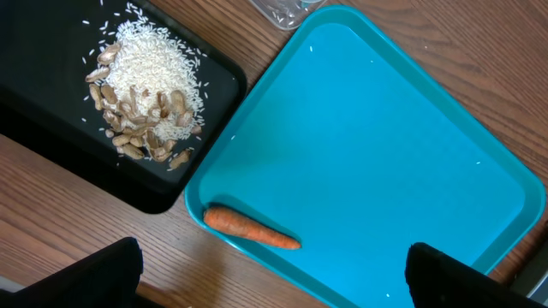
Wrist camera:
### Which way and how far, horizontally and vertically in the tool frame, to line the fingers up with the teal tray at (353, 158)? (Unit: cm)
The alignment correction needed for the teal tray at (353, 158) in the gripper's own frame is 9.7 cm to the right and 8.3 cm down.

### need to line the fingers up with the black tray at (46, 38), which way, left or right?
Hmm, left.

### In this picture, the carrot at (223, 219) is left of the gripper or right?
Hmm, left.

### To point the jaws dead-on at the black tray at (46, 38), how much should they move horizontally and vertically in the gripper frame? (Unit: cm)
Shift 23.3 cm to the left and 5.6 cm up.

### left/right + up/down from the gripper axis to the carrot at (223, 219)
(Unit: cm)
Aligning the claw with the carrot at (223, 219) in the end effector's frame takes 5.8 cm to the left and 13.4 cm down.

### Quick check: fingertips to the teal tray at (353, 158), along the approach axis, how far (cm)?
About 23.6 cm, forward only.

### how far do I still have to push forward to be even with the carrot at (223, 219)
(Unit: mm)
182 mm from the fingertips.

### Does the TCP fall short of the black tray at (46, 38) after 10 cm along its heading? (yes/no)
yes

